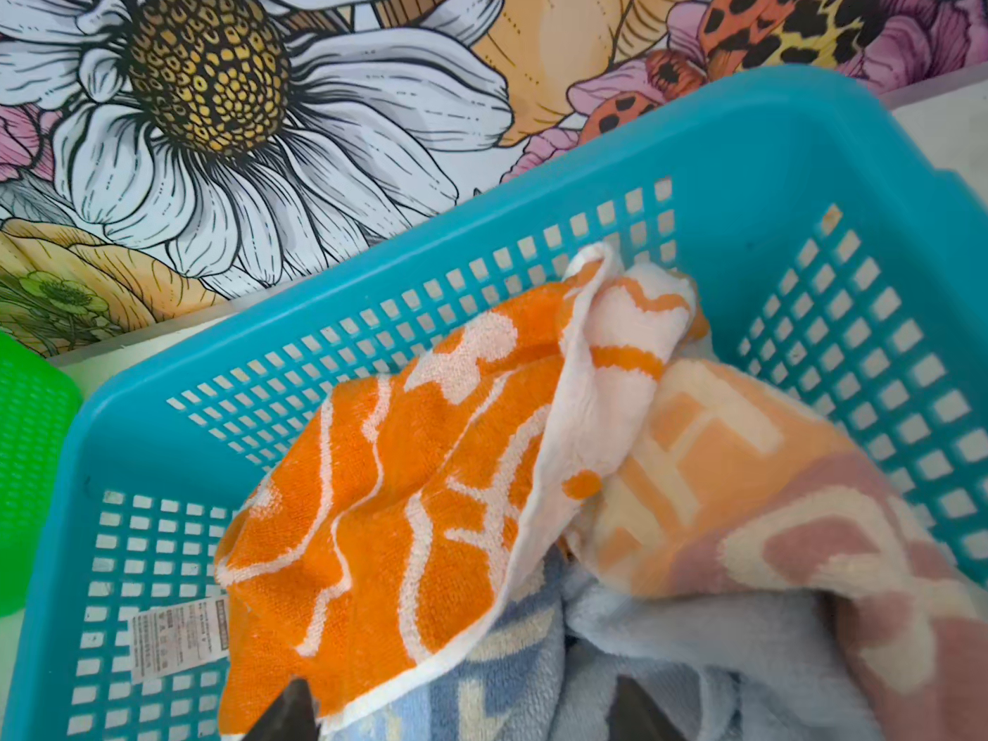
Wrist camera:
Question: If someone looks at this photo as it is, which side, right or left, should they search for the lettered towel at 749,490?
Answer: right

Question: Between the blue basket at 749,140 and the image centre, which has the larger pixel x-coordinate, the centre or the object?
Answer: the object

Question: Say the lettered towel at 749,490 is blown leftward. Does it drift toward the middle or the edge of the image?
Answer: the middle

